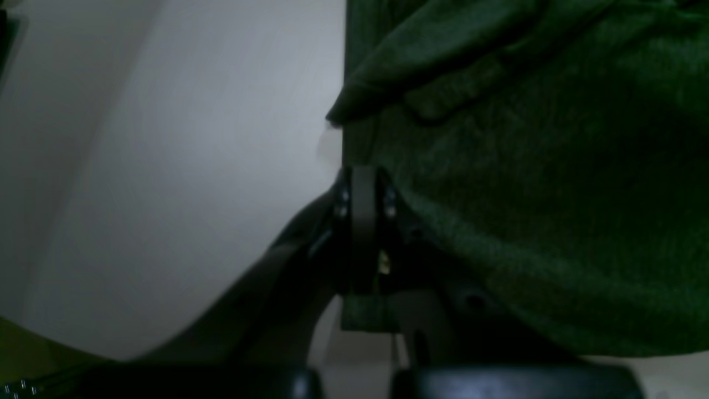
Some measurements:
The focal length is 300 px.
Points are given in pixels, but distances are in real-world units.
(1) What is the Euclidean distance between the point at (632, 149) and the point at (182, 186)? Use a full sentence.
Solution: The real-world distance between the point at (632, 149) and the point at (182, 186) is approximately 24 cm.
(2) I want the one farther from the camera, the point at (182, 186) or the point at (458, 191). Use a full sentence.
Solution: Of the point at (182, 186) and the point at (458, 191), the more distant from the viewpoint is the point at (182, 186).
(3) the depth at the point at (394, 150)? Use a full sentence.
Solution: The range from the camera to the point at (394, 150) is 15 cm.
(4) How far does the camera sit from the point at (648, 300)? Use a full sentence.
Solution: Relative to the camera, the point at (648, 300) sits at a depth of 12 cm.
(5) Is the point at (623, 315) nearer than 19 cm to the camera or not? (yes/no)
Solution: Yes
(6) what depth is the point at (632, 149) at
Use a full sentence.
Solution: The picture puts the point at (632, 149) at a depth of 13 cm.
